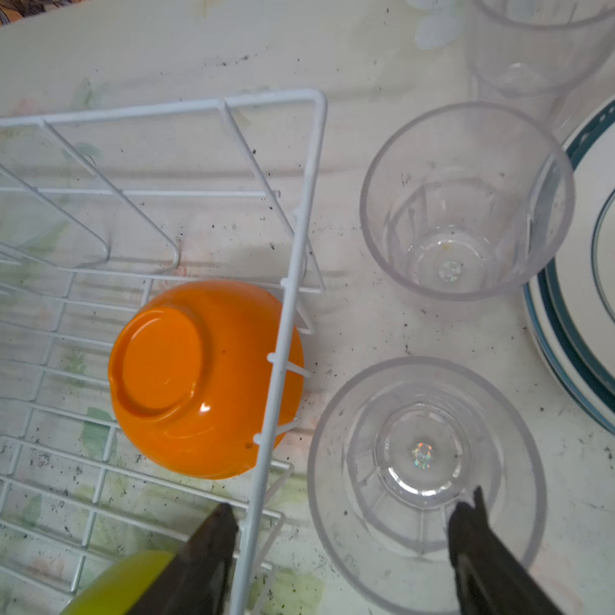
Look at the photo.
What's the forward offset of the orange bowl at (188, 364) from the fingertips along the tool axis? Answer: ~81 millimeters.
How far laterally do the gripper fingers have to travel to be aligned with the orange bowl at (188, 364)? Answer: 72 millimeters left.
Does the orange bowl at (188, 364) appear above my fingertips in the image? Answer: Yes.
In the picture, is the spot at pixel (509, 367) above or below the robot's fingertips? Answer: Above.
